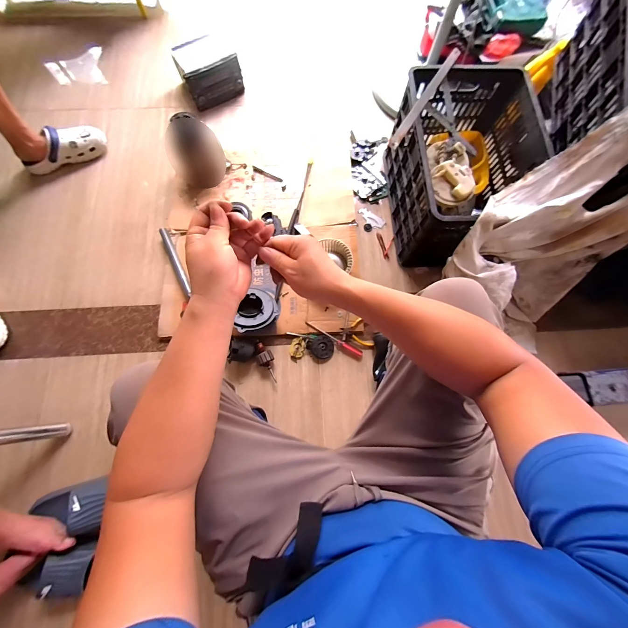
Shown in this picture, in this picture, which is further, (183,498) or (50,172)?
(50,172)

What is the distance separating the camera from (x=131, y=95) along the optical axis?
1122mm

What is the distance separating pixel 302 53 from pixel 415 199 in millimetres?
937

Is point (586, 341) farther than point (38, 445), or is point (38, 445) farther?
point (586, 341)

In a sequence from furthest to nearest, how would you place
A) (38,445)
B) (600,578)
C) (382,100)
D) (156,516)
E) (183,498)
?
(382,100), (38,445), (183,498), (156,516), (600,578)

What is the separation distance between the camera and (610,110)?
2.023ft

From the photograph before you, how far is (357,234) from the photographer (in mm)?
954

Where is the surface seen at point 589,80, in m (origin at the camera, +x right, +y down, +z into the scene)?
(0.704, -0.594, 0.701)

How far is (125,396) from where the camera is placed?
377 mm

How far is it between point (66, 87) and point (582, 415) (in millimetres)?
1938

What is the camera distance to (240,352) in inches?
29.84

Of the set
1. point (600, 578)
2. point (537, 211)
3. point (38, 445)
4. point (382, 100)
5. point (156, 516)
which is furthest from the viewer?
point (382, 100)

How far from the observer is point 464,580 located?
0.673 ft

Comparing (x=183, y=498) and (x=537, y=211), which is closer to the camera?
(x=183, y=498)

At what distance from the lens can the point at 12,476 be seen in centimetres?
73.8

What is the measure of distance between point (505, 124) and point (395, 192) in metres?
0.37

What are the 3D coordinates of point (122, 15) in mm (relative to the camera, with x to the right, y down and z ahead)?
(-906, -1410, 1297)

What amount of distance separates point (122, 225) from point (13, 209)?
0.42m

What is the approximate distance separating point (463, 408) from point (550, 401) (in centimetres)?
12.8

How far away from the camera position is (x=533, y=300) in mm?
921

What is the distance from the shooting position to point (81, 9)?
1327mm

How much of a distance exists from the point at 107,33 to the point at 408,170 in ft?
5.19

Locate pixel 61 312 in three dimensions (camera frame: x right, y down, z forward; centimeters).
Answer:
(-80.7, -0.5, 87.9)
